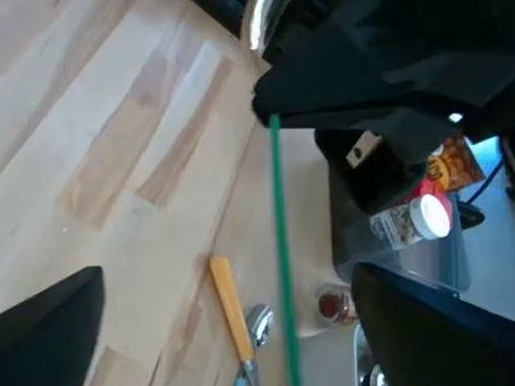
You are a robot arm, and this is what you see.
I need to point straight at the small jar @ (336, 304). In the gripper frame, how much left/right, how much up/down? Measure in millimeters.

Right: 125 millimeters, down: 165 millimeters

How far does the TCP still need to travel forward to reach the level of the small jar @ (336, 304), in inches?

~9.9 inches

